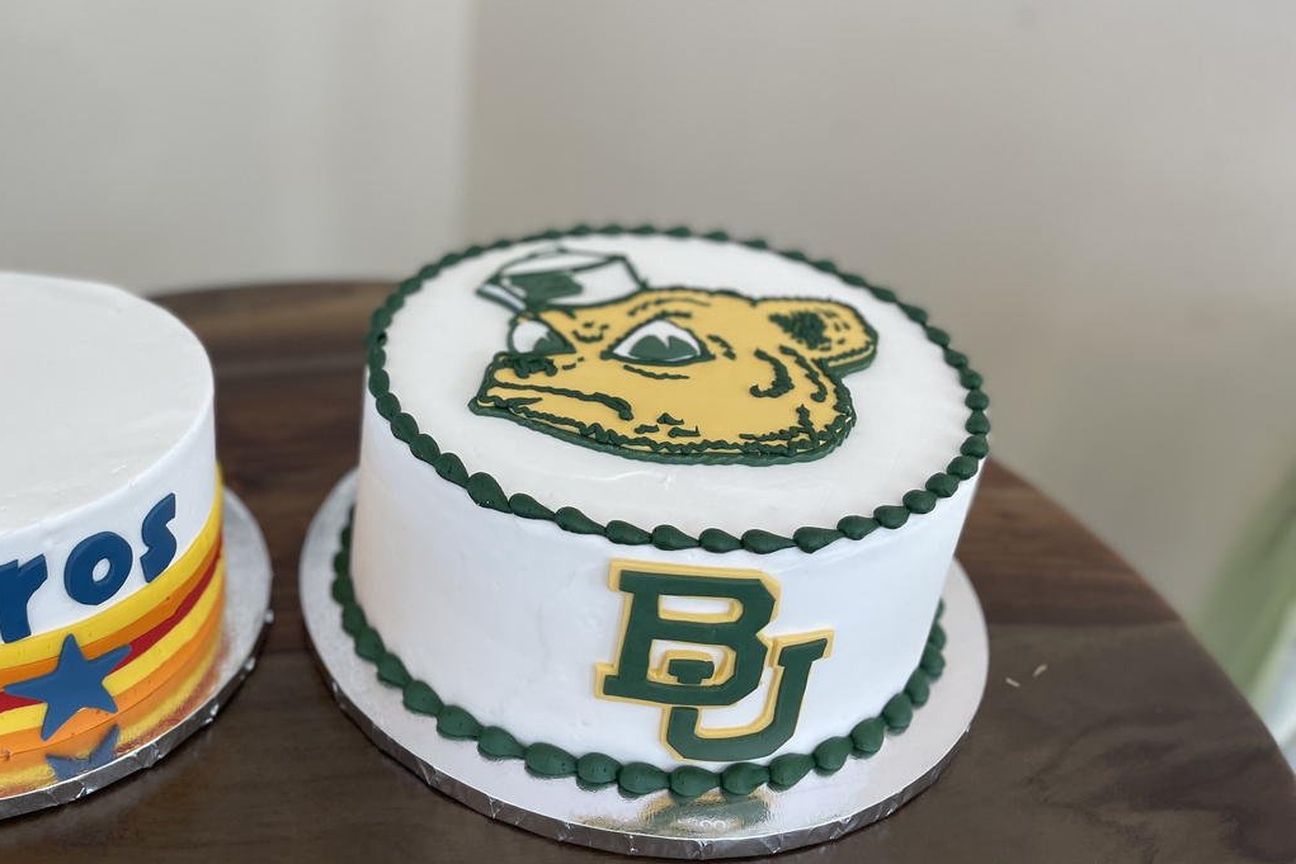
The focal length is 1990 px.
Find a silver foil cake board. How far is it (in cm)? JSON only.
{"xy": [651, 810], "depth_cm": 80.0}
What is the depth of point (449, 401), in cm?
83.3
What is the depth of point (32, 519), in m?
0.76
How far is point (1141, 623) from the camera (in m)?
0.90
